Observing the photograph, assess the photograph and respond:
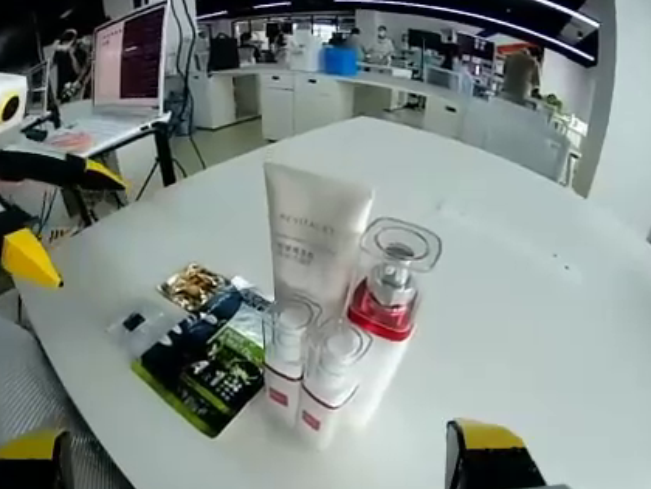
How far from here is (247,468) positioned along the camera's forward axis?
0.632 feet

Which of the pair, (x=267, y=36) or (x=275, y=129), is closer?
(x=275, y=129)

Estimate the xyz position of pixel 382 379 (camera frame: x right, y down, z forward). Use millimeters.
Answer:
(37, 79, 184)

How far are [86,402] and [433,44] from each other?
515.8 centimetres

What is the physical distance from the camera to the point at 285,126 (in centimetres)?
291.6

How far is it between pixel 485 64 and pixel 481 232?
4.26 metres

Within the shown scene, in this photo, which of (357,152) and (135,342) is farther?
(357,152)

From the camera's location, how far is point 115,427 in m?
0.20

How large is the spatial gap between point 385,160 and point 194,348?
2.003ft

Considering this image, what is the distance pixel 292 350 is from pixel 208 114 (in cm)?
368.8

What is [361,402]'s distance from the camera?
7.81 inches

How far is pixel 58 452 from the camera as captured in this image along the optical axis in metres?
0.06

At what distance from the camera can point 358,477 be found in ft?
0.64

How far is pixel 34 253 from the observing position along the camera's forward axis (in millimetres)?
139

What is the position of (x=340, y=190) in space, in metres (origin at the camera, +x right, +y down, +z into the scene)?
(0.007, -0.026, 0.154)

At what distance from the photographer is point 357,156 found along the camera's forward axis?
75.3 centimetres

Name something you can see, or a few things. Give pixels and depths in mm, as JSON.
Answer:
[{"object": "laptop", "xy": [135, 55], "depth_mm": 499}, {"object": "red collar", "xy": [386, 303], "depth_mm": 163}, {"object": "tall white tube", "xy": [312, 241], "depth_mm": 171}, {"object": "white table", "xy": [510, 303], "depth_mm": 371}]

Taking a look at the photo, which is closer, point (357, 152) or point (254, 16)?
point (357, 152)
